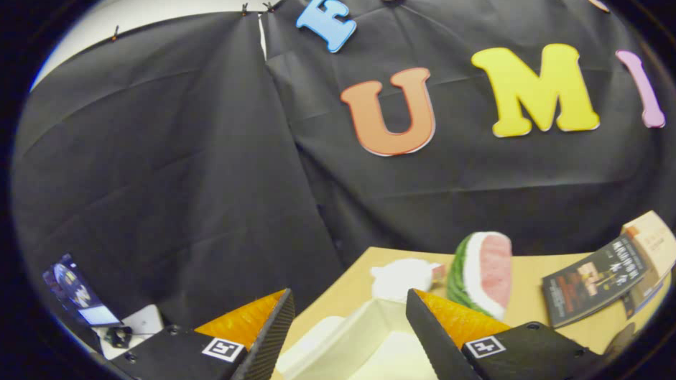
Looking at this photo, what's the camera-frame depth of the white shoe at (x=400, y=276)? 48.9 centimeters.
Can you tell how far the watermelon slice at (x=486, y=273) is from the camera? 35.8 centimeters.
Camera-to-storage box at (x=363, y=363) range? 35.3 centimeters.
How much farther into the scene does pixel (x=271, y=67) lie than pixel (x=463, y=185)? 23.2 centimeters.
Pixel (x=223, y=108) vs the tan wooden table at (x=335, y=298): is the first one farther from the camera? Yes.
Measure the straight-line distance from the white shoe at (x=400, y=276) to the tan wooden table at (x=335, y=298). 27.2 centimeters.
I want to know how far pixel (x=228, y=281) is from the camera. 82.1 centimeters.
